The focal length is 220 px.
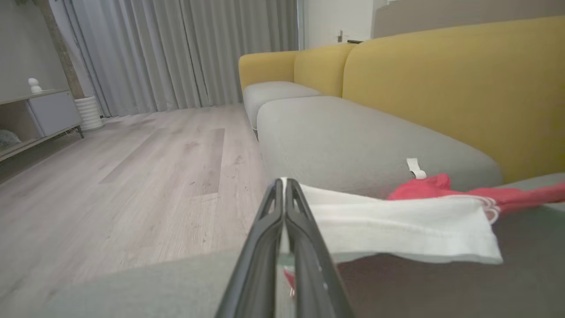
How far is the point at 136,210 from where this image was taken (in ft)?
3.232

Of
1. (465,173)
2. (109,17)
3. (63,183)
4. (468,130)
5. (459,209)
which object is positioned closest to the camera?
(459,209)

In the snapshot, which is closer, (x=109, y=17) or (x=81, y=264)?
(x=81, y=264)

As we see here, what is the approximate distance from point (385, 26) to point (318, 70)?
545mm

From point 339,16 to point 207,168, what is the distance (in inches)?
69.51

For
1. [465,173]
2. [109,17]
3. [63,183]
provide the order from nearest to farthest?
[465,173]
[63,183]
[109,17]

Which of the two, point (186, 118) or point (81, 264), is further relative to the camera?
point (186, 118)

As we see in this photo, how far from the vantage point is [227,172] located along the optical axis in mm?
1272

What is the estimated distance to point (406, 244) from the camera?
4.47 inches

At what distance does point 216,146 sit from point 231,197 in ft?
2.454

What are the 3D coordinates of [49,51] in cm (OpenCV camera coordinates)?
(-238.0, -119.3, 204.9)

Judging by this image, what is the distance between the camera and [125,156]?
63.20 inches

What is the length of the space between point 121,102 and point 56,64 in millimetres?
847

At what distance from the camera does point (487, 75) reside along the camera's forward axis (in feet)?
1.940

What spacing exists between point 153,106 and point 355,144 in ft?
10.836

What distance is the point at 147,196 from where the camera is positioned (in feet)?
3.577

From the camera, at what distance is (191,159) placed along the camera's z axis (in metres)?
1.472

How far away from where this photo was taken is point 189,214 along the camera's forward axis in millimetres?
939

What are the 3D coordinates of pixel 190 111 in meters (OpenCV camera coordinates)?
(-1.256, -0.785, 2.959)

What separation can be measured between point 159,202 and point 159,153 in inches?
28.13

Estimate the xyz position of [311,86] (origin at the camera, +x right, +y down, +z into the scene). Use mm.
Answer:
(264, -741, 1953)

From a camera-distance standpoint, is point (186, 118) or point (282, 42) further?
point (282, 42)

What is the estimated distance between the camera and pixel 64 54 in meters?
2.075
